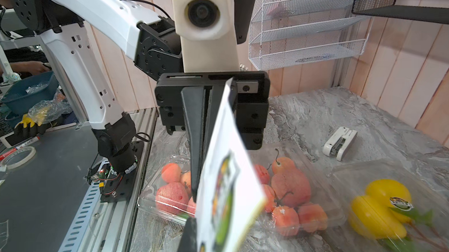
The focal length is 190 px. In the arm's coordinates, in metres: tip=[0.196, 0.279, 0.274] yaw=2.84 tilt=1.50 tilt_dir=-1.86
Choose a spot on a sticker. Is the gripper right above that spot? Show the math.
Sticker: at (400, 203)
Spot straight below the gripper: below the picture
Error right in the picture: about 0.276 m
Error up in the picture: about 0.133 m
Picture right, in the arm's axes = (cos(yaw), sin(yaw)) = (cos(2.84), sin(2.84)) = (-0.955, 0.297)
Picture up, in the arm's axes = (-sin(yaw), cos(yaw)) = (-0.297, -0.955)
Move = error right * picture right + error up * picture up = 0.276 * (-0.955, 0.297) + 0.133 * (-0.297, -0.955) = (-0.303, -0.045) m
New position = tip + move = (0.196, 0.279) + (-0.303, -0.045) = (-0.107, 0.234) m
Distance to move = sqrt((-0.303)^2 + (-0.045)^2) = 0.306 m
Lined up (within 0.02 m)? 0.306 >= 0.02, so no
